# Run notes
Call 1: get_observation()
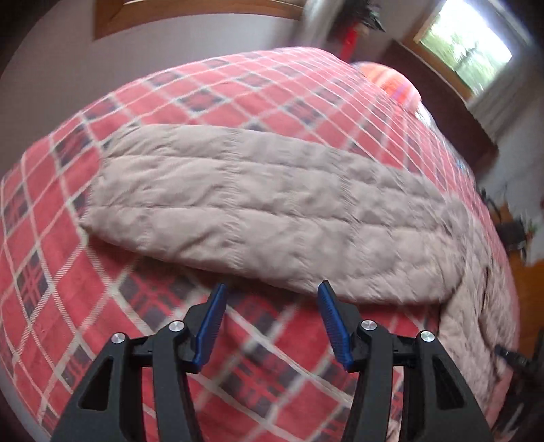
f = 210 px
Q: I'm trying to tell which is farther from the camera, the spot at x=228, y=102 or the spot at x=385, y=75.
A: spot at x=385, y=75
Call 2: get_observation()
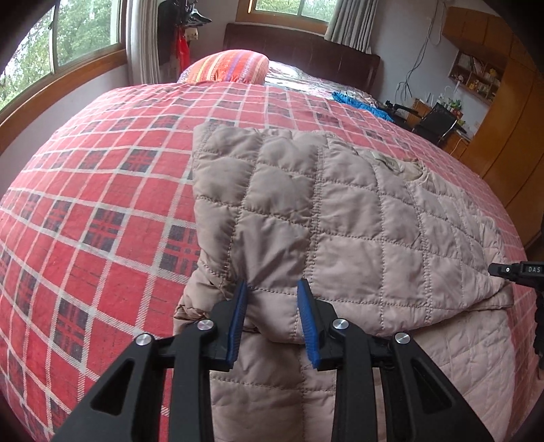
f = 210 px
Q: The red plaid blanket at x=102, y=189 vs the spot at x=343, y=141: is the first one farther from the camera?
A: Nope
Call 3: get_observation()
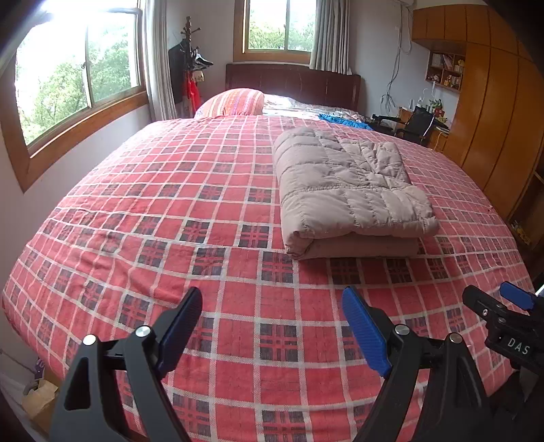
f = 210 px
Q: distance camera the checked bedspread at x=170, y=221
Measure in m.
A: 0.329
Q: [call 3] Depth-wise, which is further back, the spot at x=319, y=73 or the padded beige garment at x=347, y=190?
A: spot at x=319, y=73
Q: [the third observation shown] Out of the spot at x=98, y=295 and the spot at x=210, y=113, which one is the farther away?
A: spot at x=210, y=113
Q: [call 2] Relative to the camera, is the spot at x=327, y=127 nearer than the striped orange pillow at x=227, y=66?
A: Yep
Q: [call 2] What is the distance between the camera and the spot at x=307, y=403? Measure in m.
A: 0.097
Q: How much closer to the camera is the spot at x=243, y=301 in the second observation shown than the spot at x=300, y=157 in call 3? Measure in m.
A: 0.227
